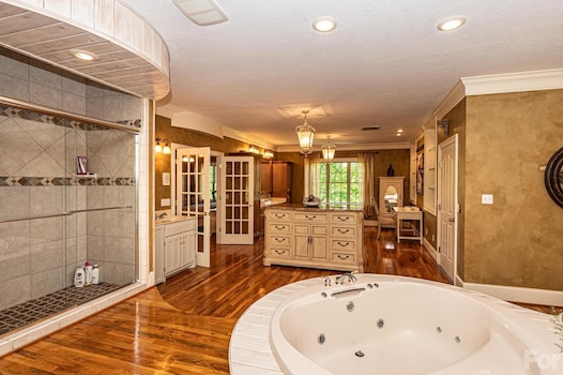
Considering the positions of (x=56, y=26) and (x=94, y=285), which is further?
(x=94, y=285)

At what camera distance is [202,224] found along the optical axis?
193 inches

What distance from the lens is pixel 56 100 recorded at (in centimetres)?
325

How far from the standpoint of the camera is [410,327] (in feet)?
7.97

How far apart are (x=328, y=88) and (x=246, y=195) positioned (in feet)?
10.9

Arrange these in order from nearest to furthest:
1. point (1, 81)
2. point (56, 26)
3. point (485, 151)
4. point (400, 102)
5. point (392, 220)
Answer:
point (56, 26), point (1, 81), point (485, 151), point (400, 102), point (392, 220)

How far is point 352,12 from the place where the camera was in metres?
2.00

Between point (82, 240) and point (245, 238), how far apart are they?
320 cm

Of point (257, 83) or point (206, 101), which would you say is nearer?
point (257, 83)

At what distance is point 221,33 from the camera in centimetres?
233

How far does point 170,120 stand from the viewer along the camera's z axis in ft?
15.7

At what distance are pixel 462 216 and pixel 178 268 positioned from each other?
3.83m

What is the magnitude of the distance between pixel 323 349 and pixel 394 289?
0.76 meters

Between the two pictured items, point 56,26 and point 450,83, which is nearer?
point 56,26

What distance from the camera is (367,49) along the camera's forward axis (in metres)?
2.55

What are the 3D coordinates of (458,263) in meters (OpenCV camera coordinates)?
(2.24, 0.95, 3.59)

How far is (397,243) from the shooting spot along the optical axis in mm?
6172

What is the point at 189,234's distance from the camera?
14.7 feet

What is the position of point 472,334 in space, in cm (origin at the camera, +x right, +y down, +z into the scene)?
(137, 105, 204)

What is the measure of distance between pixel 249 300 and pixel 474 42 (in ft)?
10.8

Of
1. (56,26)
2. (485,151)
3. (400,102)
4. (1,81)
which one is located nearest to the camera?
(56,26)

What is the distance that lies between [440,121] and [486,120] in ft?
3.19

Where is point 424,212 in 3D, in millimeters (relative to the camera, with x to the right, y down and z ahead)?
(3034, 530, 6046)
